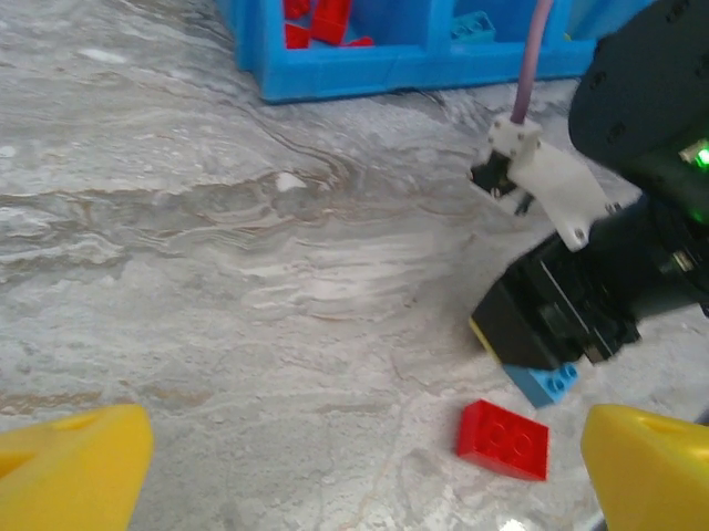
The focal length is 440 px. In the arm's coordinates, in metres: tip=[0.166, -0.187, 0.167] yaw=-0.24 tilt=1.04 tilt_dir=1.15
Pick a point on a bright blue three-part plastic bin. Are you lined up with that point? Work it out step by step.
Bright blue three-part plastic bin: at (422, 52)
Where the gripper would land, going straight down: (277, 493)
Offset right in the image: about 0.079 m
Offset up in the image: about 0.329 m
Image right, in the arm's axes = (cos(yaw), sin(yaw)) = (cos(-0.24), sin(-0.24)) = (0.971, -0.238)
Image up, in the arm's axes = (-sin(yaw), cos(yaw)) = (0.238, 0.971)
Move = offset right * image right + offset up * image up = 0.079 * (0.971, -0.238) + 0.329 * (0.238, 0.971) = (0.155, 0.301) m
Target = tip + move = (0.166, -0.187) + (0.155, 0.301) = (0.321, 0.114) m
Distance to move = sqrt(0.155^2 + 0.301^2) = 0.339 m
Lined up (within 0.02 m)? 0.339 >= 0.02, so no
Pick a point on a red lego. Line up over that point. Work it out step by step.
Red lego: at (505, 443)
Where the gripper would land, going straight down: (277, 493)
Offset right in the image: about 0.125 m
Offset up in the image: about 0.028 m
Image right, in the arm's axes = (cos(yaw), sin(yaw)) = (cos(-0.24), sin(-0.24)) = (0.971, -0.238)
Image up, in the arm's axes = (-sin(yaw), cos(yaw)) = (0.238, 0.971)
Move = offset right * image right + offset up * image up = 0.125 * (0.971, -0.238) + 0.028 * (0.238, 0.971) = (0.128, -0.003) m
Target = tip + move = (0.166, -0.187) + (0.128, -0.003) = (0.294, -0.190) m
Distance to move = sqrt(0.128^2 + (-0.003)^2) = 0.128 m
Lined up before the move (within 0.02 m)? 0.128 >= 0.02, so no
